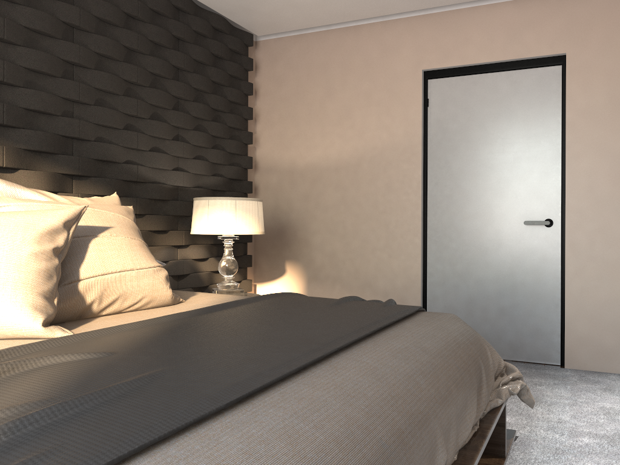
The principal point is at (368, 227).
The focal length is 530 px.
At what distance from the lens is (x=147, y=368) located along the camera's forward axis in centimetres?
111

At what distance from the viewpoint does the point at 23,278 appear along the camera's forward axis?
56.7 inches

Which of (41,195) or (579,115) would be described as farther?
(579,115)

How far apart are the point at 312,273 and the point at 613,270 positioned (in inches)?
86.8

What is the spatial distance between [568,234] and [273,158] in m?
2.39

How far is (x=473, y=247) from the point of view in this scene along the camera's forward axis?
3.83 m

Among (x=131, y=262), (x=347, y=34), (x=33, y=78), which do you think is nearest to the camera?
(x=131, y=262)

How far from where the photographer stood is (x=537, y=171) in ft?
12.0

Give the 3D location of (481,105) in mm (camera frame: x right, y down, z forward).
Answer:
(806, -870, 3812)

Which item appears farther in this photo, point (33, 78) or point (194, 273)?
point (194, 273)

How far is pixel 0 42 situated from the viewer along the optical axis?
8.24ft

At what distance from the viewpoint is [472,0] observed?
3678mm

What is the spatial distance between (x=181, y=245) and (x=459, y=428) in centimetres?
265

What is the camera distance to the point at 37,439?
32.0 inches

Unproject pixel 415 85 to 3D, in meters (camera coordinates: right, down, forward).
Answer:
(0.35, -1.05, 3.95)

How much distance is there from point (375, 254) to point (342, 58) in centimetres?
156

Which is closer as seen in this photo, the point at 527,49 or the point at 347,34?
the point at 527,49

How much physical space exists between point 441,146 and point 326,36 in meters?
1.32

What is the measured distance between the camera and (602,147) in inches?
136

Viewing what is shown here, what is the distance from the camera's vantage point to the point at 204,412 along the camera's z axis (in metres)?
0.93

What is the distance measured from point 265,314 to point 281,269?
105 inches

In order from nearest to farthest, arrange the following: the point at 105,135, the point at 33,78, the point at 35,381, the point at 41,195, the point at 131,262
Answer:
the point at 35,381, the point at 131,262, the point at 41,195, the point at 33,78, the point at 105,135

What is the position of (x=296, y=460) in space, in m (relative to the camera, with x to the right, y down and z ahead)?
(-0.12, 0.38, 0.88)
